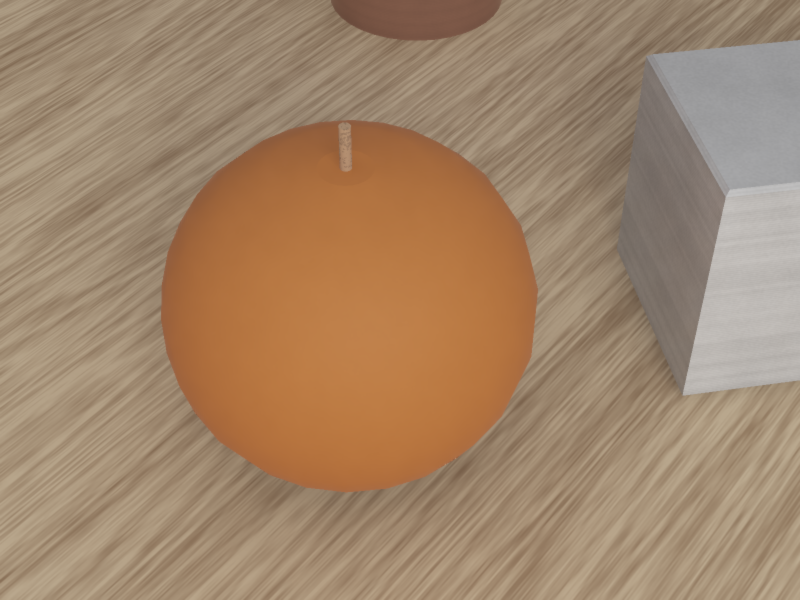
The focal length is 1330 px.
Measured from the camera, the farther of the spot at pixel 299,117 and the spot at pixel 524,378 is the spot at pixel 299,117.
From the lens, the spot at pixel 371,109 is about 41 centimetres away.
The distance between the lens and the spot at pixel 525,360 is 28 centimetres.
